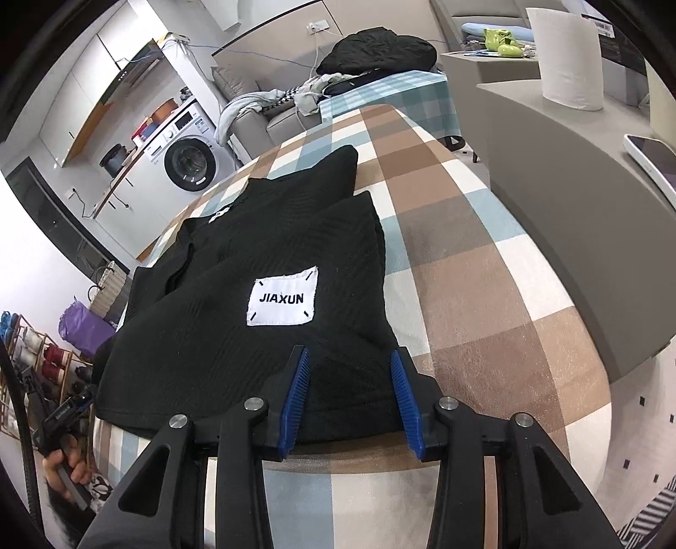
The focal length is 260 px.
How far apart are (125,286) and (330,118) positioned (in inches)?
65.68

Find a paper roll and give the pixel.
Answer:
(568, 59)

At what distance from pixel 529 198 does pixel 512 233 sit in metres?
0.172

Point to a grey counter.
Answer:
(571, 211)

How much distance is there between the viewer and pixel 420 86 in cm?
83.5

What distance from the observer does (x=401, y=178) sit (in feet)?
0.874

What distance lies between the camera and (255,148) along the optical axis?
1623mm

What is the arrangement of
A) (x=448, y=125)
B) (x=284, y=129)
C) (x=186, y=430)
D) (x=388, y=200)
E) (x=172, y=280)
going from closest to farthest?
1. (x=186, y=430)
2. (x=388, y=200)
3. (x=172, y=280)
4. (x=448, y=125)
5. (x=284, y=129)

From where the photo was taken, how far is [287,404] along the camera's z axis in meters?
0.082

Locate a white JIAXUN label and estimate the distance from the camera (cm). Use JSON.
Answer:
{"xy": [282, 302], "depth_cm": 19.2}

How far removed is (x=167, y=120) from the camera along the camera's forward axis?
4.825 feet

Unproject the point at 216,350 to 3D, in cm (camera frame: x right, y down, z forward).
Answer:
(-11.0, 4.9, 19.6)

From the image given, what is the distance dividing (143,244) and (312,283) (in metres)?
3.430

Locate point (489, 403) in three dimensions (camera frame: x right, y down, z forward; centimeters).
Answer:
(7.8, 6.1, 11.9)

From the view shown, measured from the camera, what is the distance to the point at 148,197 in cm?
203.3

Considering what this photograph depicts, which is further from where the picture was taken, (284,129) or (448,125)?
(284,129)

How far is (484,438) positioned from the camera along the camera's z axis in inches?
2.56

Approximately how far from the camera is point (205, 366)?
19.2 centimetres

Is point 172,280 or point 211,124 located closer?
point 172,280

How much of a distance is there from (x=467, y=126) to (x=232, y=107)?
1563 mm
